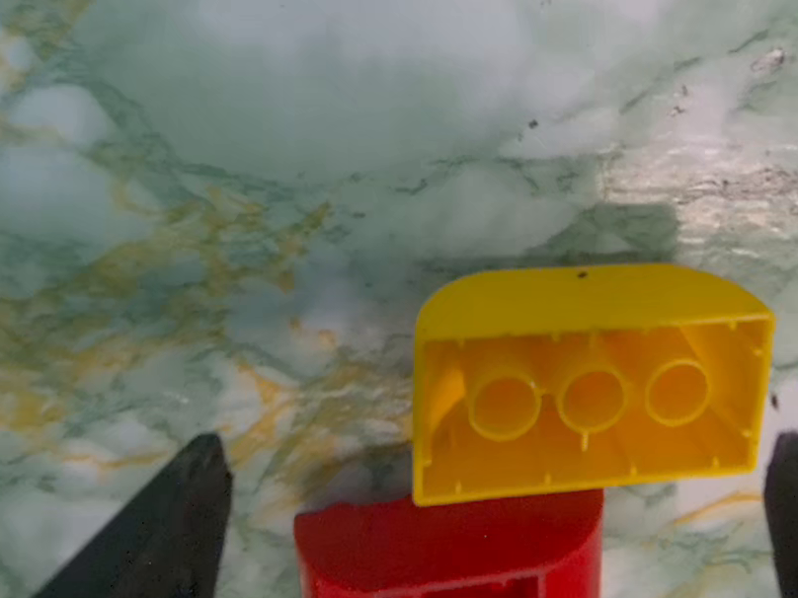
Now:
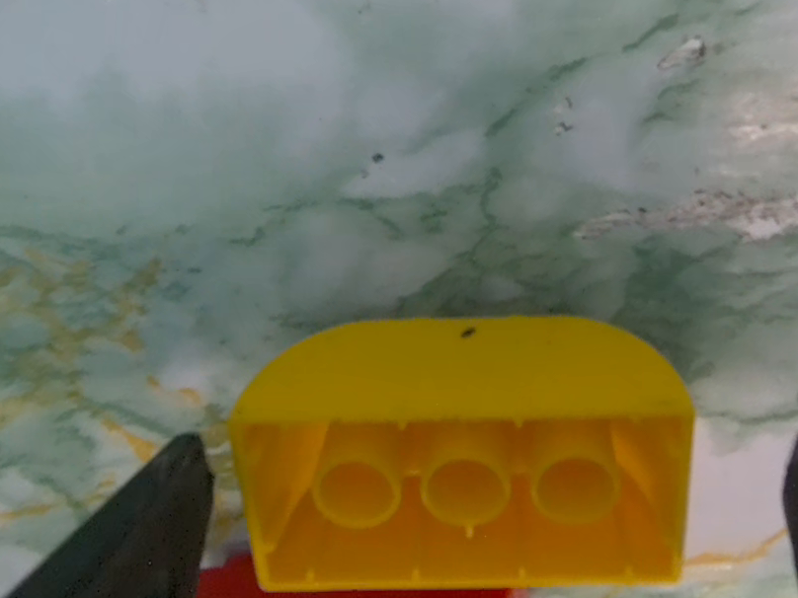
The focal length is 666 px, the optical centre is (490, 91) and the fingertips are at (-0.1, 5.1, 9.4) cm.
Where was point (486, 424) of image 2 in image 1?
[619, 336]
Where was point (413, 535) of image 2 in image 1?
[545, 445]
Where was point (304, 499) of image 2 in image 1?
[459, 416]
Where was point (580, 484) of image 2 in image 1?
[683, 389]
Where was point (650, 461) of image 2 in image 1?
[737, 366]
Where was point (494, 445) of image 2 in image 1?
[618, 358]
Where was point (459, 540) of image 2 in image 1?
[578, 449]
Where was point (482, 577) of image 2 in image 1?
[601, 478]
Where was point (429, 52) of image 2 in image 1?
[588, 42]
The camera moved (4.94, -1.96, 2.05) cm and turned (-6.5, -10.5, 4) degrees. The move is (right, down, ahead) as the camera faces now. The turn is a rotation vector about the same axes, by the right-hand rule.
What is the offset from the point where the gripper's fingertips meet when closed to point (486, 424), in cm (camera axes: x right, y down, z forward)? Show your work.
In image 1: (619, 336)
Lens distortion: small
Corrected for the turn = (619, 336) rotated by (6.5, 10.5, -4) degrees = (760, 250)
Parallax in x = 760 − 486 = 274 px
Pixels from centre = 760 − 490 = 270 px
Depth = (focal length × move right − pixels from centre × move ahead) ÷ parallax = (666 × 4.94 − 270 × 2.05) ÷ 274 = (3290.04 − 553.5) ÷ 274 = 2736.54 ÷ 274 = 10.0 cm
Right of the camera ≈ -0.1 cm
Down from the camera ≈ 4.7 cm
Offset = (right, down, depth) − fingertips = (-0.1, 4.7, 10.0) − (-0.1, 5.1, 9.4) = (0.0, -0.4, 0.6) cm
Between the fingers? maybe
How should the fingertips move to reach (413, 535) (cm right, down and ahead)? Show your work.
In image 1: (545, 445)
Lens distortion: small
Corrected for the turn = (545, 445) rotated by (6.5, 10.5, -4) degrees = (687, 355)
Parallax in x = 687 − 413 = 274 px
Pixels from centre = 687 − 490 = 197 px
Depth = (focal length × move right − pixels from centre × move ahead) ÷ parallax = (666 × 4.94 − 197 × 2.05) ÷ 274 = (3290.04 − 403.85) ÷ 274 = 2886.19 ÷ 274 = 10.5 cm
Right of the camera ≈ -1.2 cm
Down from the camera ≈ 6.6 cm
Offset = (right, down, depth) − fingertips = (-1.2, 6.6, 10.5) − (-0.1, 5.1, 9.4) = (-1.1, 1.5, 1.1) cm
Between the fingers? no
